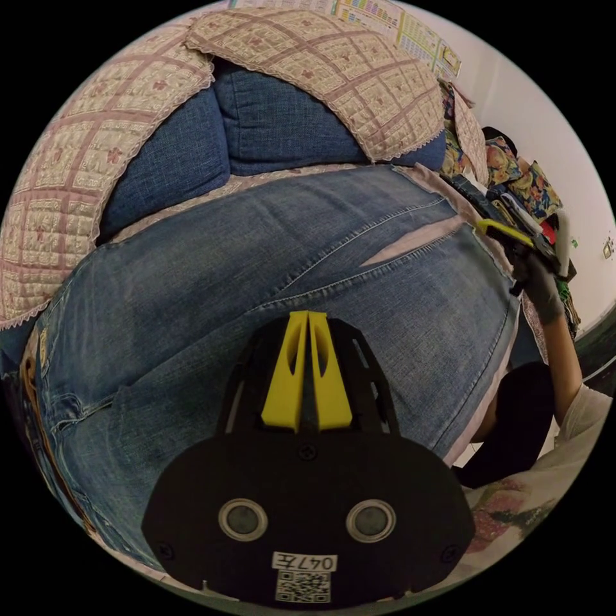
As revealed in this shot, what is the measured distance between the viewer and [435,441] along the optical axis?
180 mm

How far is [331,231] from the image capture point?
315 millimetres

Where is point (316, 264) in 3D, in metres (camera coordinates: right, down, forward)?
(0.011, -0.077, 0.277)

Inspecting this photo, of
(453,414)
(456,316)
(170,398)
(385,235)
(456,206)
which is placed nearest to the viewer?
(170,398)

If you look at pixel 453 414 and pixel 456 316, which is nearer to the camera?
pixel 453 414

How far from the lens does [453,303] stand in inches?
11.32

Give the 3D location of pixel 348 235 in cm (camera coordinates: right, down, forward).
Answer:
(7.1, -14.4, 31.6)

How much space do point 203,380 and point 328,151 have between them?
0.641 meters

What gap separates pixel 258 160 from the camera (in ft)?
1.258

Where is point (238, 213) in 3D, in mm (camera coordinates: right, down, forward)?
(-141, -196, 311)

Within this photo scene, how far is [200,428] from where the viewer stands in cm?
13.0

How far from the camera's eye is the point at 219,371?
0.157 m

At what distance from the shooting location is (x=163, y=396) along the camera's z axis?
0.129 metres

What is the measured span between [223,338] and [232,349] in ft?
0.053

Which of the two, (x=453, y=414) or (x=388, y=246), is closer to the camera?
(x=453, y=414)

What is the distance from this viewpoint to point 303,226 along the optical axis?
31.2 cm

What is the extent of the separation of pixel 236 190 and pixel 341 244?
1.039ft

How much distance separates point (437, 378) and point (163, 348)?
1.270 feet

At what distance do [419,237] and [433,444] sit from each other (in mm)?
414

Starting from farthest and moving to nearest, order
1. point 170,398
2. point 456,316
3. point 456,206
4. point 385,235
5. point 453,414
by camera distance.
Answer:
1. point 456,206
2. point 385,235
3. point 456,316
4. point 453,414
5. point 170,398

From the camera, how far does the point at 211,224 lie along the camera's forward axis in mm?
291

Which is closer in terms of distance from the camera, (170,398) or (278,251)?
(170,398)

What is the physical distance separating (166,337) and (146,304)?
0.234 ft
